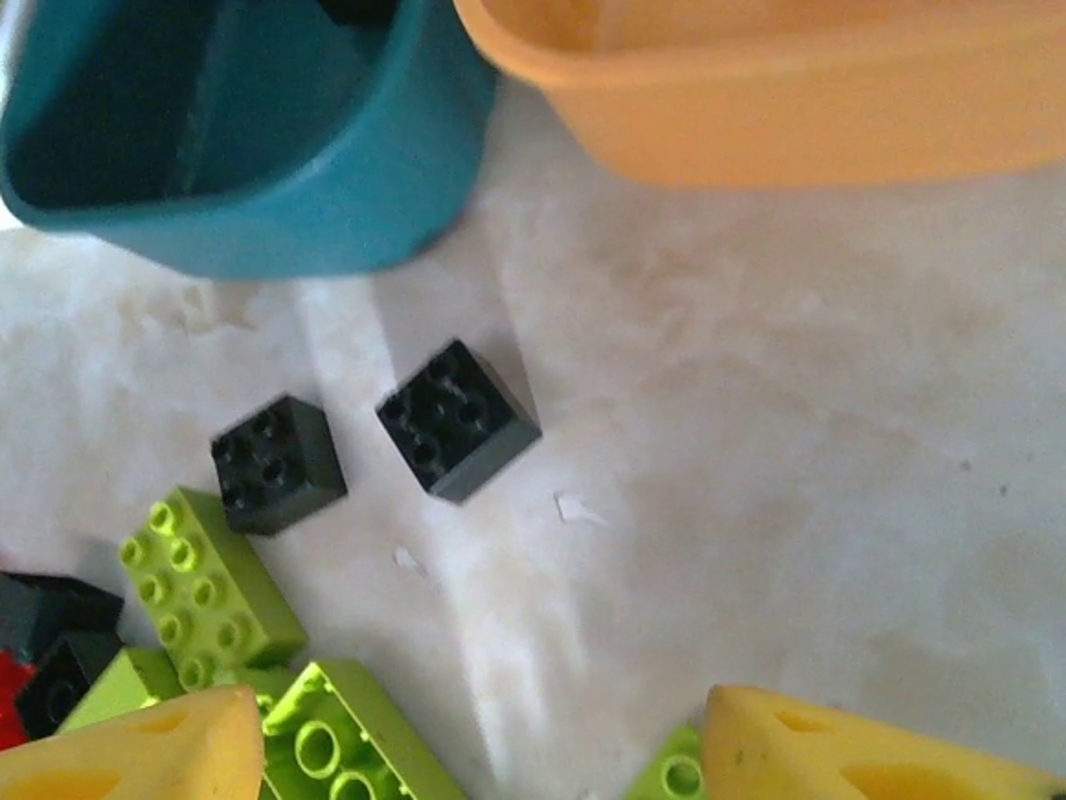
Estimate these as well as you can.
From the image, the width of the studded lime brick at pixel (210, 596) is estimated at 0.035 meters.
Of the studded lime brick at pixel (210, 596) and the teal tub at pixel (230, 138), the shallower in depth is the studded lime brick.
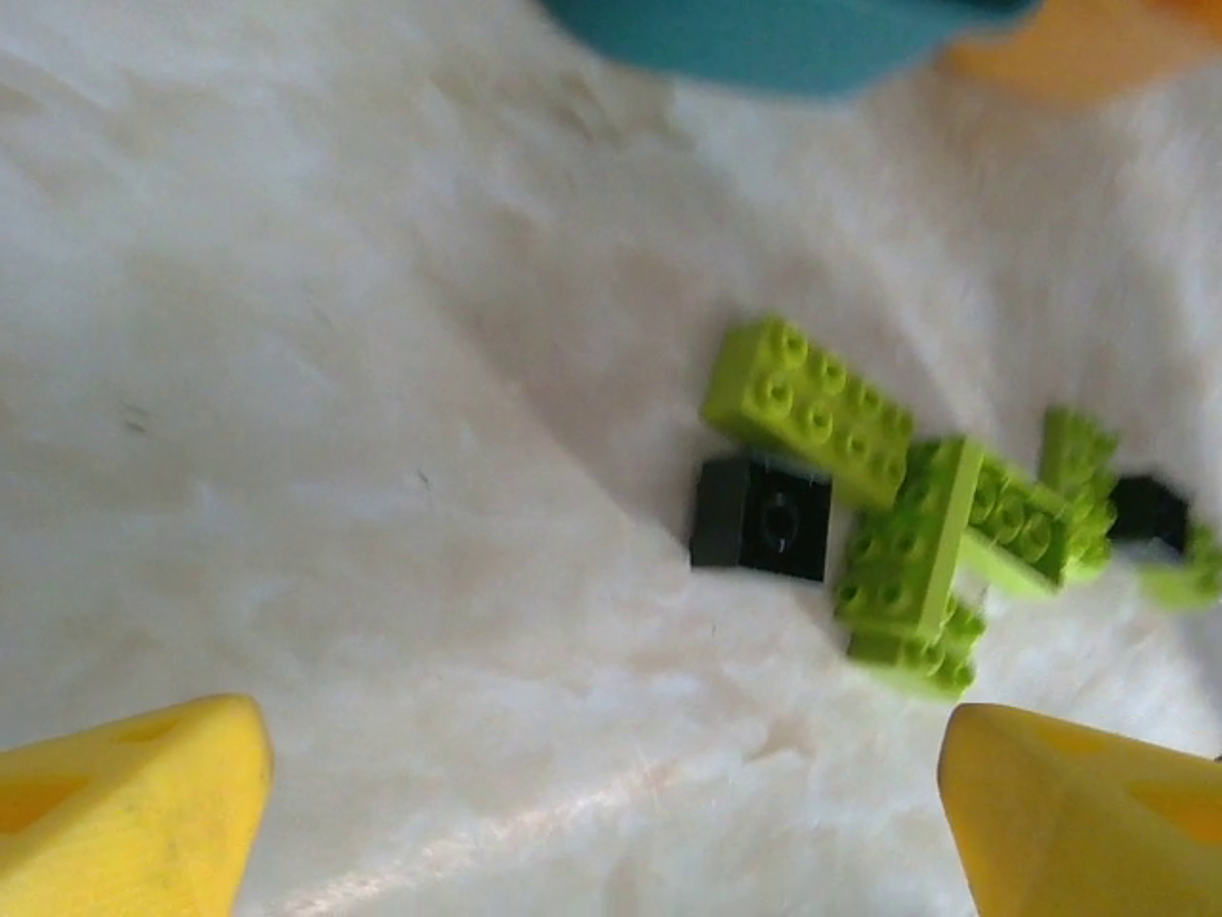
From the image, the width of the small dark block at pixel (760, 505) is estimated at 0.036 meters.
